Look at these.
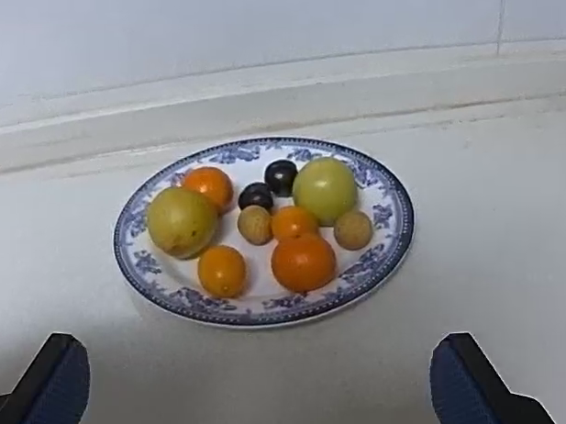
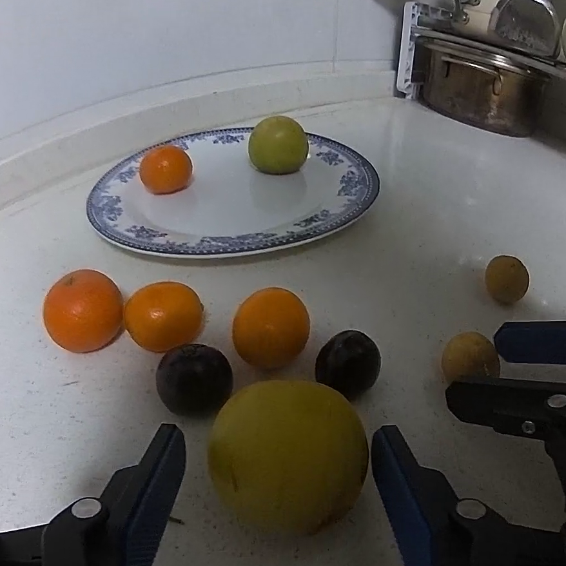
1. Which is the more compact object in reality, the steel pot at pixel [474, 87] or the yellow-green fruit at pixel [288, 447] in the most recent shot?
the yellow-green fruit
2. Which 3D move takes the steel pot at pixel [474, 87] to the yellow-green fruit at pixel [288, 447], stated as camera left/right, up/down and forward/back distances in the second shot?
left: 261 millimeters; down: 355 millimeters; back: 309 millimeters
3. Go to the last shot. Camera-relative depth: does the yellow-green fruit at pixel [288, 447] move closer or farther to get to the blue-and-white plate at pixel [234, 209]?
farther
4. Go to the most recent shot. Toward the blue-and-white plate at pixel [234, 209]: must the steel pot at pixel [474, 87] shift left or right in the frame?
left
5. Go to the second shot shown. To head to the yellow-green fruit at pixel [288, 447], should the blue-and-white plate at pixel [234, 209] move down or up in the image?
down
